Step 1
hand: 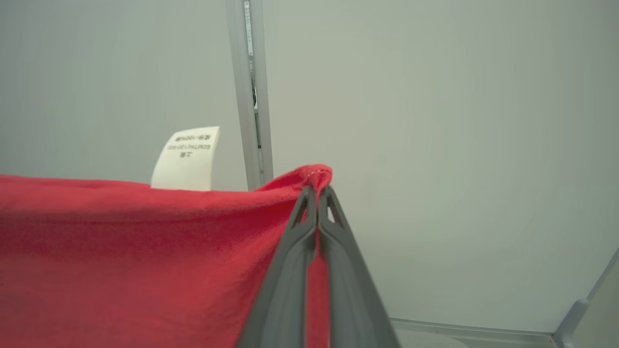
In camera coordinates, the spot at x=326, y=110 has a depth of 607 mm.
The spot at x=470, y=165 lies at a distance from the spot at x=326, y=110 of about 392 mm.
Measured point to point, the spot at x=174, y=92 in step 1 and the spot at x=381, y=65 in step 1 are 536 mm apart.
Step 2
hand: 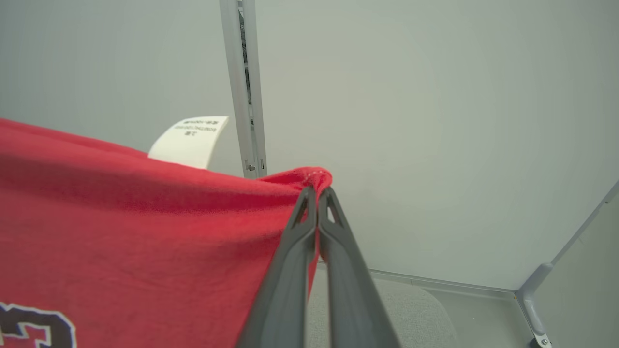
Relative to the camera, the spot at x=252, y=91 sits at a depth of 638 mm.
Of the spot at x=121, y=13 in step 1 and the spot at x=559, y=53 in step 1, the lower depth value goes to the spot at x=559, y=53 in step 1.
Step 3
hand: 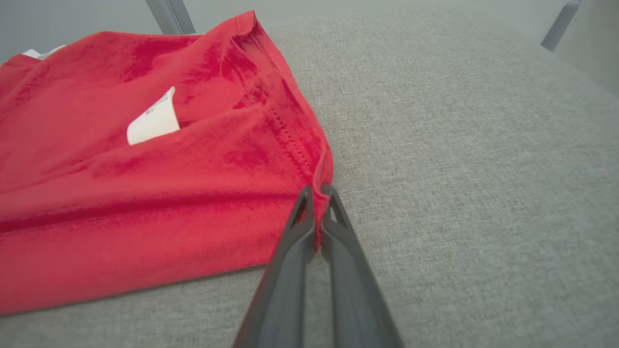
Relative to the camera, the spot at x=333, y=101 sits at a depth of 163 mm.
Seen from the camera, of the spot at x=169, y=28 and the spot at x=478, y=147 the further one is the spot at x=169, y=28.
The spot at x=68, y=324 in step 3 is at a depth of 92 mm.
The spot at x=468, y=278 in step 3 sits 95 mm from the camera.
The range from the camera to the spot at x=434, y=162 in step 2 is 648 mm.
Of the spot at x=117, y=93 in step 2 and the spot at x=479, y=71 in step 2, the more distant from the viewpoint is the spot at x=117, y=93 in step 2.
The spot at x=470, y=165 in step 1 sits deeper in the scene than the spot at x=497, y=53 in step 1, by 89 mm.
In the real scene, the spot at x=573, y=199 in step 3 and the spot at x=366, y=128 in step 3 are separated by 110 mm, point to point.
